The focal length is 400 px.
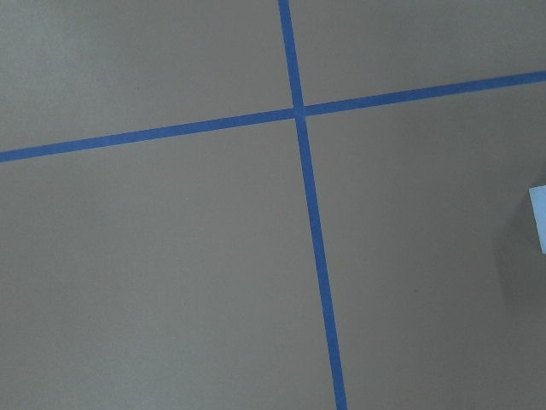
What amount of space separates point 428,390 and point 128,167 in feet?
1.167

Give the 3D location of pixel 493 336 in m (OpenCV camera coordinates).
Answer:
(0.206, 0.121, 0.369)

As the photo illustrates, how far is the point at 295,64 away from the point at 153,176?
174 mm

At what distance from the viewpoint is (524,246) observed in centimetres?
37.0

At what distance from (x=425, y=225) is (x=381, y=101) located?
0.411 feet

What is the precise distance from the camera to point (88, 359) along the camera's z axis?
0.383 meters

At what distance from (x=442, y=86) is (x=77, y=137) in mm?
356

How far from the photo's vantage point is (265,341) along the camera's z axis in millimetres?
377

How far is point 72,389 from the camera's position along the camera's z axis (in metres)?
0.383

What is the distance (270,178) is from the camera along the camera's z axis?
14.96 inches

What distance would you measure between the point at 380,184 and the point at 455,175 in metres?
0.071

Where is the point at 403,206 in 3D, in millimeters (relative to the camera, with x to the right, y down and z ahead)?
(124, 0, 375)

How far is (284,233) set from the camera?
37.8cm

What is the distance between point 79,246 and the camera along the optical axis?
1.263ft

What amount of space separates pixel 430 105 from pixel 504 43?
9.2cm

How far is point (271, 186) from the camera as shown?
1.246 feet

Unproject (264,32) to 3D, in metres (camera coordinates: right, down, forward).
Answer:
(-0.009, -0.169, 0.382)

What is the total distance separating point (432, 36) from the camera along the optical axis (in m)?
0.377
